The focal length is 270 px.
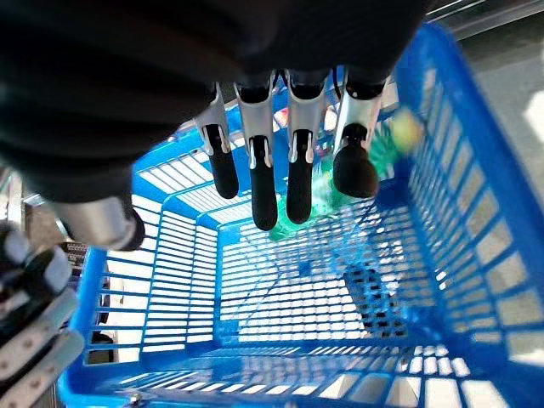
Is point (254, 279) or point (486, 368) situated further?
point (254, 279)

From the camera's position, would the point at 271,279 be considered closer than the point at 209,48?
No

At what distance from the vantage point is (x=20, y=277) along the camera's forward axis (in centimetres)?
13.7

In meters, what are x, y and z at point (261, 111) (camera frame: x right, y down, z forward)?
(0.001, -0.052, 0.133)

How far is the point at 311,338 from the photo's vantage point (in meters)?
0.377

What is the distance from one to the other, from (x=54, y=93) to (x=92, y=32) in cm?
1.4

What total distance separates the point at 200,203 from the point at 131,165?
363mm

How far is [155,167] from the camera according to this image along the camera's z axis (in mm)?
337

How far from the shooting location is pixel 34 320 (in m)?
0.140

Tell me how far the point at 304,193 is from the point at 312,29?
0.352 feet

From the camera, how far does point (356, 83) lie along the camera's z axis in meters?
0.104

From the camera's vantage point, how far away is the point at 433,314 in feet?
1.027

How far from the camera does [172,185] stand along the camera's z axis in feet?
1.257

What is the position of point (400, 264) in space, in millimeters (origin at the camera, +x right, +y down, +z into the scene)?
(182, 62, 347)

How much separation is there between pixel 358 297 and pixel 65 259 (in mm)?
334

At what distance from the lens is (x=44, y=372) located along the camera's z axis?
14.2 centimetres

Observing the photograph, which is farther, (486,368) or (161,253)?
(161,253)
